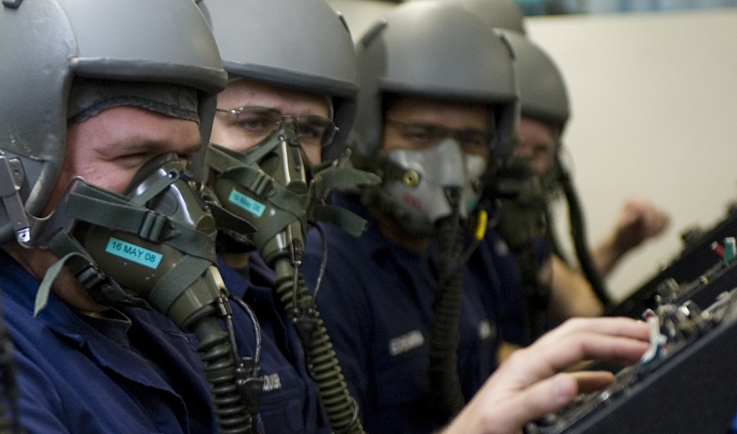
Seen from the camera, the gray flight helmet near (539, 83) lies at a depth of 7 feet.
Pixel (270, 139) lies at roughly 5 feet from the camera.
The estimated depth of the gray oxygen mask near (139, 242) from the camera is 4 feet.
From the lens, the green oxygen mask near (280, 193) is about 5 feet away.
